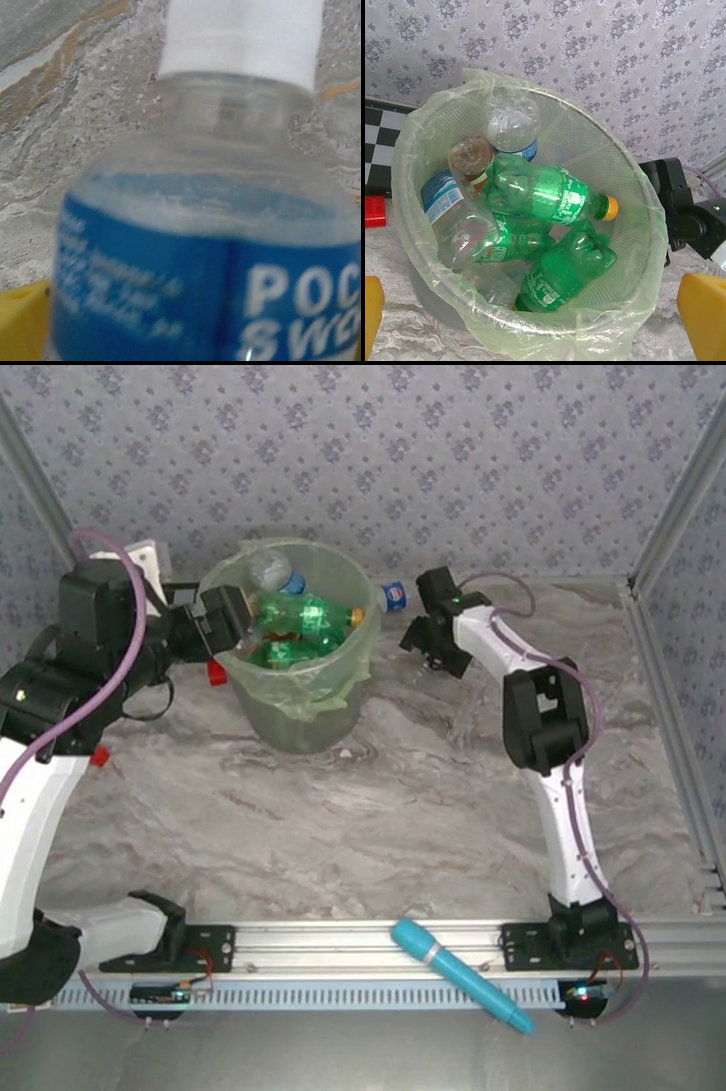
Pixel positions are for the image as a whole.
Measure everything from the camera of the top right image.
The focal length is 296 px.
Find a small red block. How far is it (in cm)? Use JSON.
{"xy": [374, 211], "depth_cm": 47.0}
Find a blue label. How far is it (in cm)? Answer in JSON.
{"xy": [440, 192], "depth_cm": 28.0}
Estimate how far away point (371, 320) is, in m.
0.088
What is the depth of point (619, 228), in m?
0.350
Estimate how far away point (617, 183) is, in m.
0.362
